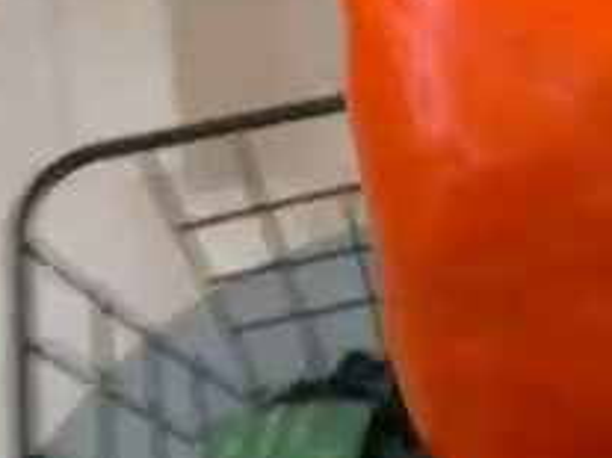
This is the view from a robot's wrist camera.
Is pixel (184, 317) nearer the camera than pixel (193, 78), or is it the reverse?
pixel (184, 317)
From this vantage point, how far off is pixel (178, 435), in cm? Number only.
35.8
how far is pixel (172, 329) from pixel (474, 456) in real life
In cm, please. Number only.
31.3
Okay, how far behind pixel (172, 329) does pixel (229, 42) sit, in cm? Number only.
7.2
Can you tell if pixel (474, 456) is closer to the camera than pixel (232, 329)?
Yes
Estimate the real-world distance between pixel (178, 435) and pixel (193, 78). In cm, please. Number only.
16.8
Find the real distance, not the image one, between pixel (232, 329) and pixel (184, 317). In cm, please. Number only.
2.2
